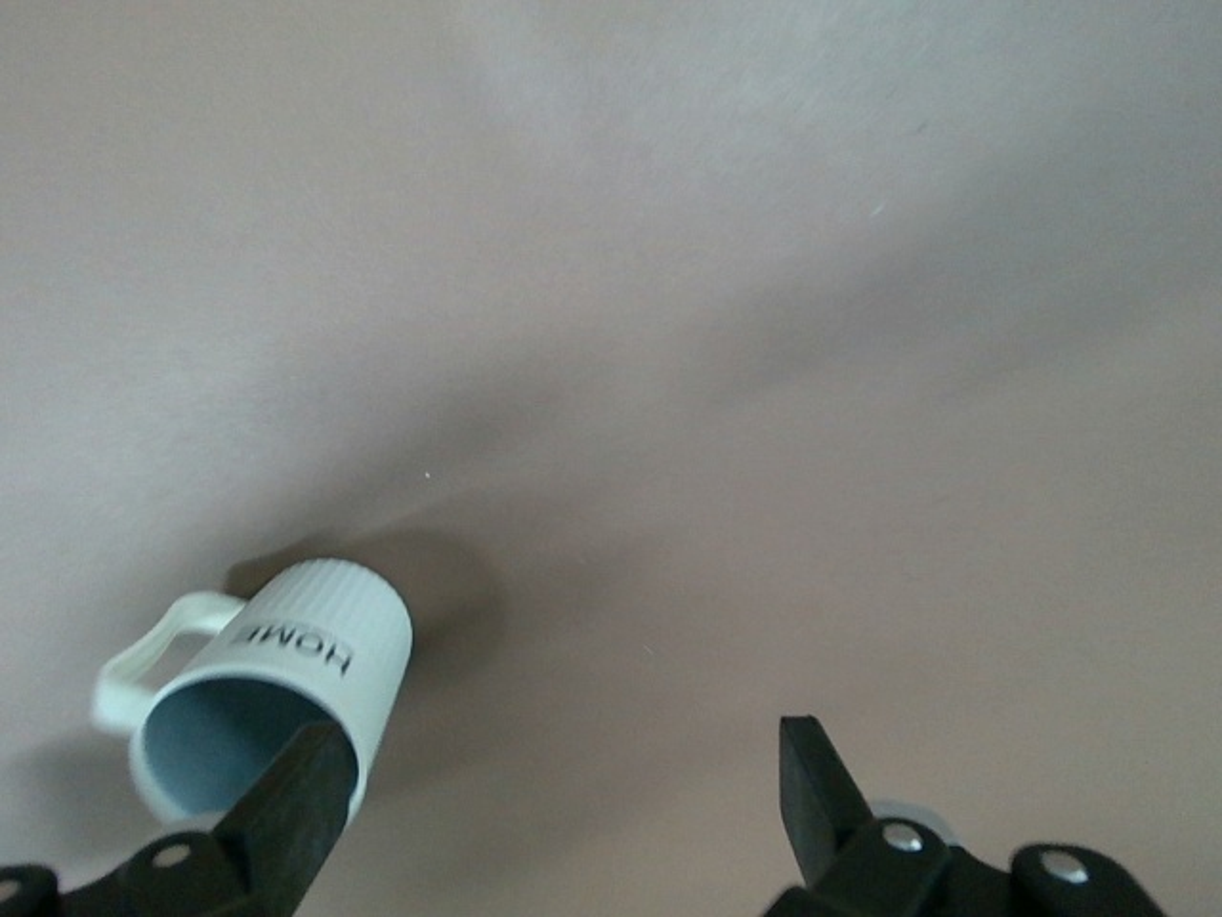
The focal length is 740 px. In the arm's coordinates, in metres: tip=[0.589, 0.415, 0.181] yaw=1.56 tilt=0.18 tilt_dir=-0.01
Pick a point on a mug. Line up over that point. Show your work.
Mug: pixel (316, 648)
Going straight down, the gripper lands at: (587, 477)
Offset right in the image ≈ -0.105 m
Offset up in the image ≈ -0.047 m
Image right, in the arm's axes = (cos(yaw), sin(yaw)) = (cos(1.56), sin(1.56)) = (0.011, 1.000)
Image up, in the arm's axes = (-sin(yaw), cos(yaw)) = (-1.000, 0.011)
Move = offset right * image right + offset up * image up = -0.105 * (0.011, 1.000) + (-0.047) * (-1.000, 0.011) = (0.046, -0.106) m
Goal = tip + move = (0.589, 0.415) + (0.046, -0.106) = (0.635, 0.309) m
Length of the move = sqrt(0.046^2 + (-0.106)^2) = 0.116 m
Lined up before the move (within 0.02 m)? 0.116 >= 0.02, so no
